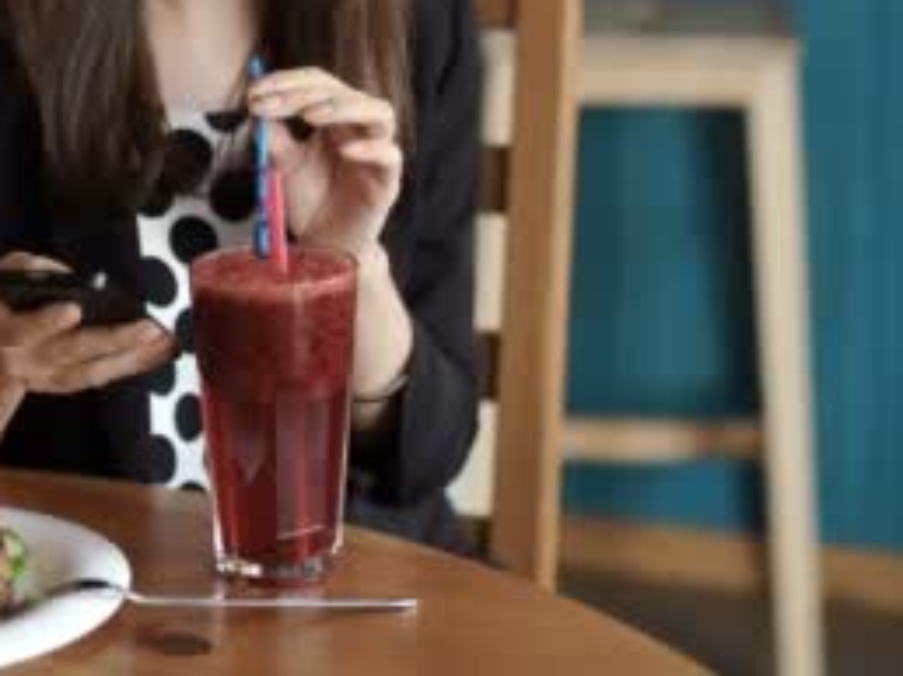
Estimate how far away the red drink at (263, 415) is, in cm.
113.8
